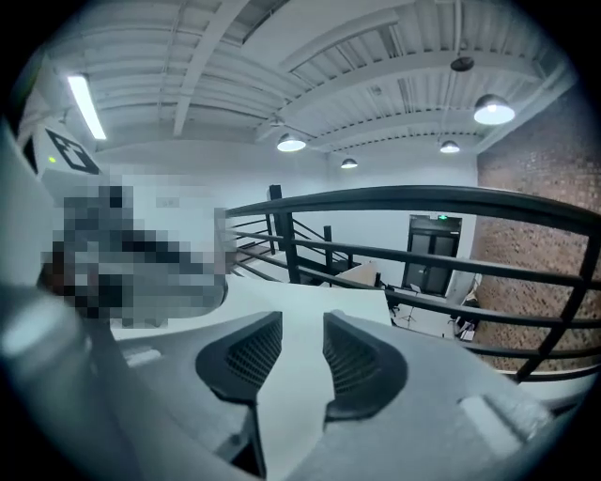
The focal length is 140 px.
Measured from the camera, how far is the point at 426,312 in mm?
3736

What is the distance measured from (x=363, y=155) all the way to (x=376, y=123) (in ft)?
6.926

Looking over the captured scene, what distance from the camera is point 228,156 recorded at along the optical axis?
2.840 metres

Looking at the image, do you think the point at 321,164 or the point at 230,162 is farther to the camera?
the point at 321,164

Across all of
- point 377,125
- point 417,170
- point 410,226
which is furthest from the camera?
point 410,226

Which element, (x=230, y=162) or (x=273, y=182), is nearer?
(x=230, y=162)

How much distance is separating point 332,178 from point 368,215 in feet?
7.544

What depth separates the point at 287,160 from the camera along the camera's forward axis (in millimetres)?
4122

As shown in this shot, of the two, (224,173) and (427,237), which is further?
(427,237)

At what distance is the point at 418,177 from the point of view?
13.008 feet

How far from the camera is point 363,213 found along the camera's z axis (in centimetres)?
569.6

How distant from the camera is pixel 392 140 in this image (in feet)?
13.251

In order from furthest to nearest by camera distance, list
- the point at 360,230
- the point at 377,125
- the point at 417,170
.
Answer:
the point at 360,230, the point at 417,170, the point at 377,125

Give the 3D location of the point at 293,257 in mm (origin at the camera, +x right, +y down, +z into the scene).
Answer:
(-49, 95, 824)

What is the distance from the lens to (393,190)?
38.7 cm

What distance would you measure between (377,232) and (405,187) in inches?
234.45

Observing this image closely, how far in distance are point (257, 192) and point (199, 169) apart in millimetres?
1518

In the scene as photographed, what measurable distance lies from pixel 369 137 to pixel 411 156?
1.665 metres

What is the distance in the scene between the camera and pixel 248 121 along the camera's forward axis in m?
2.629

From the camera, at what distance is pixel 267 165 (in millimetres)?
3636

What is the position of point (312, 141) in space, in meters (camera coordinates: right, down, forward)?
(0.348, -3.358, 4.165)

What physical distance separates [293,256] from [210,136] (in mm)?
3534

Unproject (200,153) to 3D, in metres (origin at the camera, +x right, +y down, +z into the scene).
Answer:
(-2.176, -1.895, 2.376)
